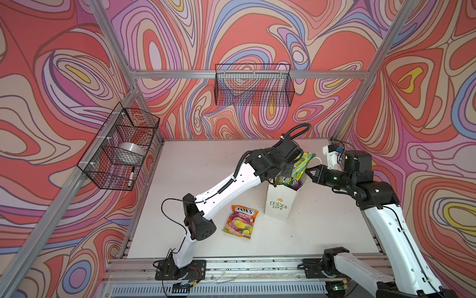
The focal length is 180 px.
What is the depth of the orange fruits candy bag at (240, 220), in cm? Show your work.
Actual size ≈ 12.5 cm
Edges: (228, 217), (253, 224)
Size in pixels = sqrt((253 - 228)^2 + (224 - 217)^2) = 26 px
Distance = focal length * actual size / size in pixels = 180 * 12.5 / 26 = 86.5 cm
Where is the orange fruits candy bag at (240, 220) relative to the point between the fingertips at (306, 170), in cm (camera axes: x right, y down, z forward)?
-25.6, 24.4, 13.8
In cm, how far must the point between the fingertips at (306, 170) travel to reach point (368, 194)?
26.4
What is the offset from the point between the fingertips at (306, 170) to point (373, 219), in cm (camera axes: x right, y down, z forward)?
7.3, 10.4, -25.5
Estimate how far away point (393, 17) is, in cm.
76.3
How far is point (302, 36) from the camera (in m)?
0.831
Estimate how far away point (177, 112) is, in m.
1.116
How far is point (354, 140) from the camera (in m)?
1.074
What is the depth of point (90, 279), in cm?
66.7
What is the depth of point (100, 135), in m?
0.718
